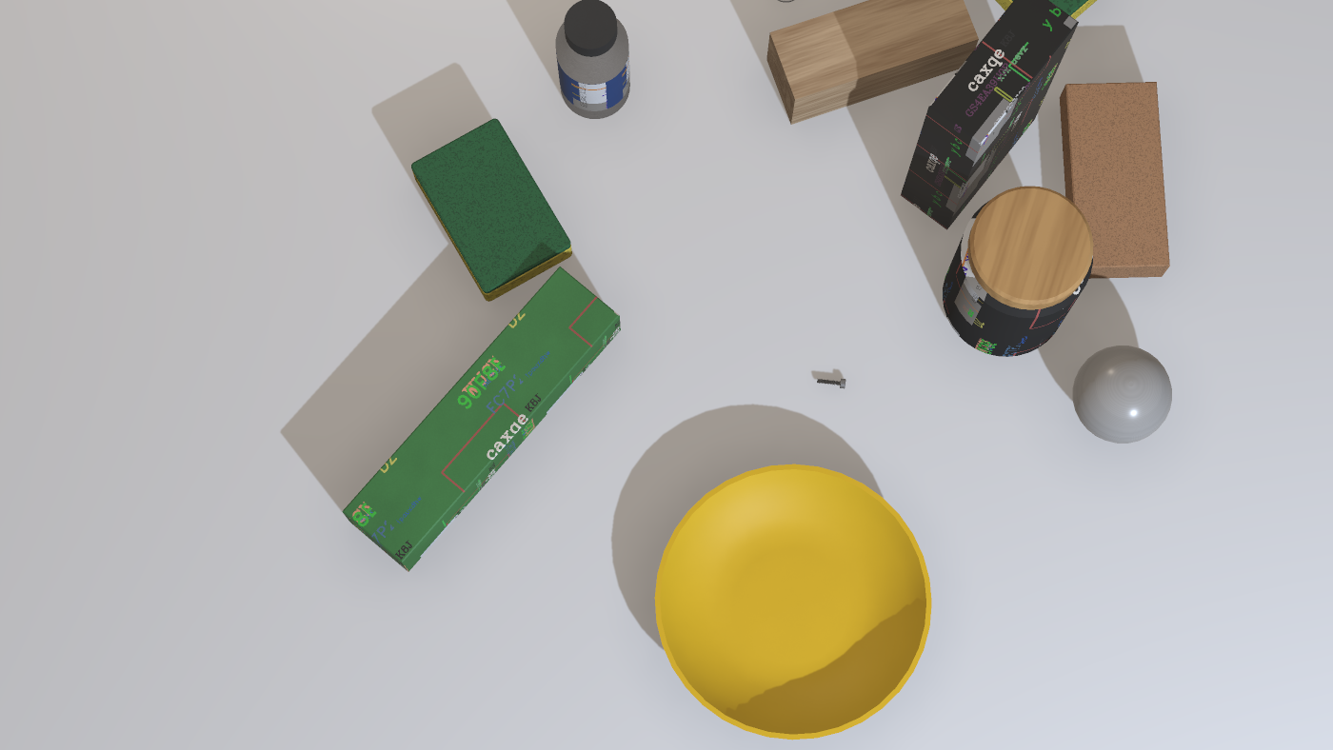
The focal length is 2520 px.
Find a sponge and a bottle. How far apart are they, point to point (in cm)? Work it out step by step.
Sponge: at (491, 209), depth ≈ 148.1 cm
Bottle: at (593, 60), depth ≈ 143.6 cm
Difference across the image ≈ 10.2 cm
Depth difference = 148.1 − 143.6 = 4.5 cm
Total distance = √(difference across the image² + depth difference²) = √(10.2² + 4.5²) = 11.1 cm
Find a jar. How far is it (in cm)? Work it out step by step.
Location: (1018, 270)
Edges: (963, 236), (1071, 305)
Span in the image = √((1071 − 963)² + (305 − 236)²) = 128 px
Real span ≈ 7.2 cm
Distance = focal length × real span ÷ span in the image = 2520 × 7.2 ÷ 128 = 141.8 cm
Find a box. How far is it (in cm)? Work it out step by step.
Location: (483, 419)
Edges: (374, 543), (592, 294)
Span in the image = √((592 − 374)² + (543 − 294)²) = 331 px
Real span ≈ 19.0 cm
Distance = focal length × real span ÷ span in the image = 2520 × 19.0 ÷ 331 = 144.7 cm
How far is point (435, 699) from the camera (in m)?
1.444
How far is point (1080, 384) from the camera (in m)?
1.444
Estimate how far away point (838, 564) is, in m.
1.457
